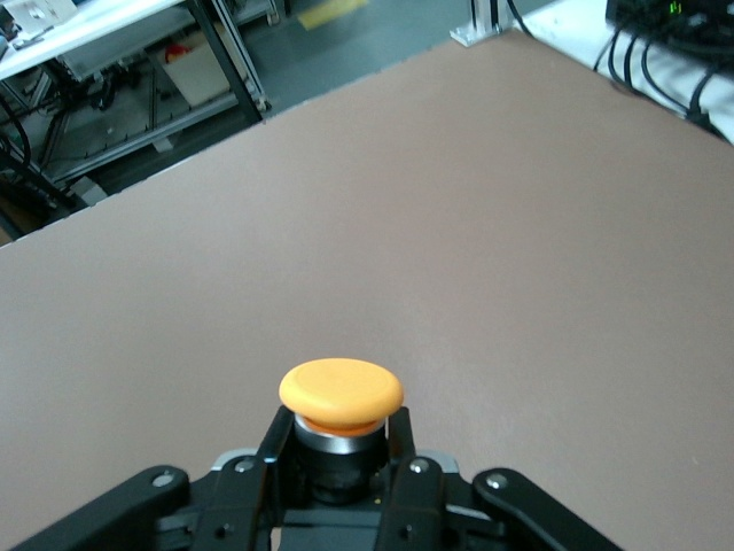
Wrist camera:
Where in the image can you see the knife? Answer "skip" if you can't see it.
skip

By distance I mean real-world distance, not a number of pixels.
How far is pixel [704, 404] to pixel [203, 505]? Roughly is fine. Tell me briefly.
Straight line: 281 millimeters.

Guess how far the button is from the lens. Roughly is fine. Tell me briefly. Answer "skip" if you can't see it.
Looks like 125 millimeters.

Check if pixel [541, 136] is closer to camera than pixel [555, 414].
no

